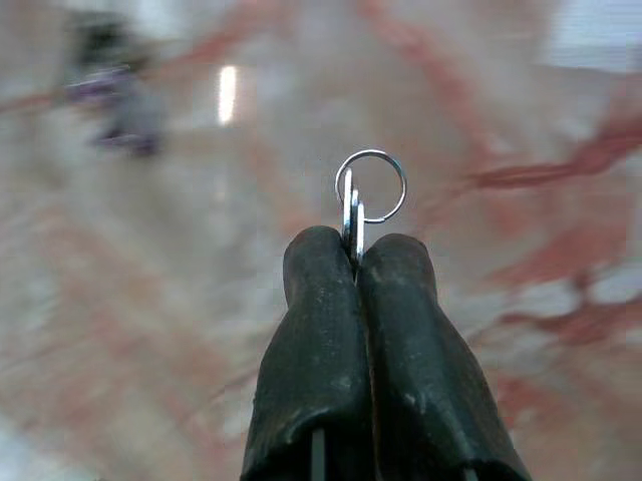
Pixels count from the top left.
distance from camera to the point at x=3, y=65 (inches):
11.8
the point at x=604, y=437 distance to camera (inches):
8.4
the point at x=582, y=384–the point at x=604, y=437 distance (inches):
1.4
